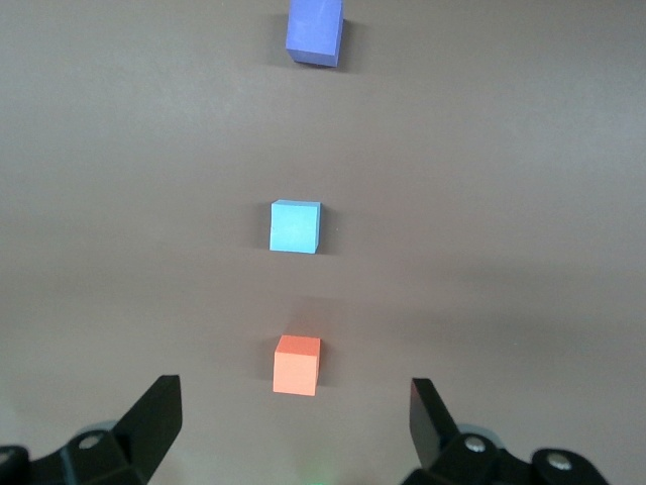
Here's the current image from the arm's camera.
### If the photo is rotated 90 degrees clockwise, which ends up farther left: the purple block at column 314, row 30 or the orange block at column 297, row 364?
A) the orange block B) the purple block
A)

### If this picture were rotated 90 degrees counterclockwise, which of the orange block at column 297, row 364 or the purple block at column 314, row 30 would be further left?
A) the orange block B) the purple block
B)

